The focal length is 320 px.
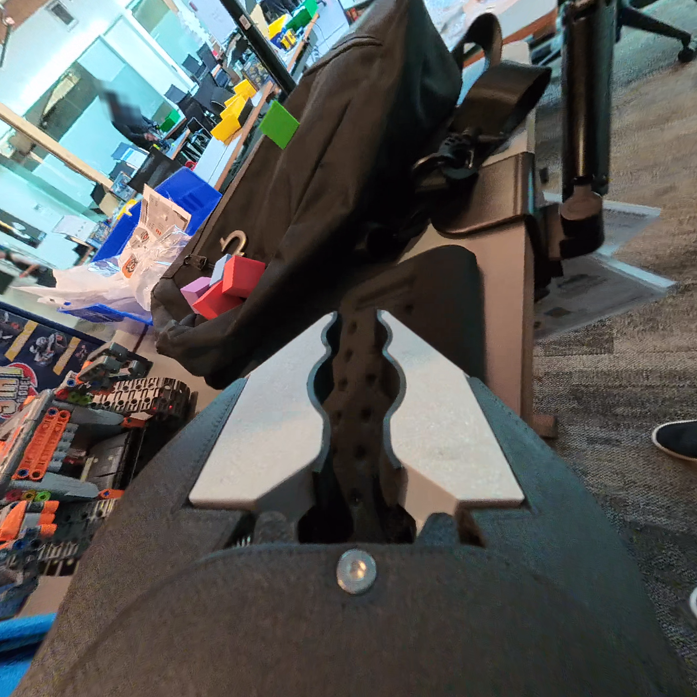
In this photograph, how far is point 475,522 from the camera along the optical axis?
0.059 meters

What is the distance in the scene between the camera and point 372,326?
0.687 feet

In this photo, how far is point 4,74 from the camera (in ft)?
15.028

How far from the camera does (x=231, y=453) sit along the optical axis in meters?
0.073

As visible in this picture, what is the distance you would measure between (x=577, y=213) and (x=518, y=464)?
0.728 ft

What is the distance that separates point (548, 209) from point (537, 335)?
587 mm

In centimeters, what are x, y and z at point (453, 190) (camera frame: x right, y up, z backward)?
(8.0, 11.9, -23.7)

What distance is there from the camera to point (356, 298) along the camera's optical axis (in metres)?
0.236

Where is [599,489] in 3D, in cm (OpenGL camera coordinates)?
(73.8, -41.0, -91.4)

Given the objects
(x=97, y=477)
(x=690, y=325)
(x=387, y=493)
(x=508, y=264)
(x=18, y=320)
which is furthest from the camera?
(x=690, y=325)

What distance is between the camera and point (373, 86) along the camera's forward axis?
217mm

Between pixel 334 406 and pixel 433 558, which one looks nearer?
pixel 433 558

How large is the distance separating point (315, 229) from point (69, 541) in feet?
0.971

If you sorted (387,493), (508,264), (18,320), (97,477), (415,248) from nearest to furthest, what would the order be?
(387,493) → (508,264) → (415,248) → (97,477) → (18,320)

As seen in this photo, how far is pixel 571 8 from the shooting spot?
0.194 meters

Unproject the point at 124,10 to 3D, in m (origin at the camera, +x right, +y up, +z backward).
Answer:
(-3.310, 5.031, -4.902)

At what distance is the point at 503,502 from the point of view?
62 millimetres

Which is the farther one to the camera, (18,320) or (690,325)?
(690,325)

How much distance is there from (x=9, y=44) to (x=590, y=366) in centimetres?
765.2

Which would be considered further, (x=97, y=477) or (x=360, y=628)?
(x=97, y=477)

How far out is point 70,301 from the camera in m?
0.474

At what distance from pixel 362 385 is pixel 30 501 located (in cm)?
24.4

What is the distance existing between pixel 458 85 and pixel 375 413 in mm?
258
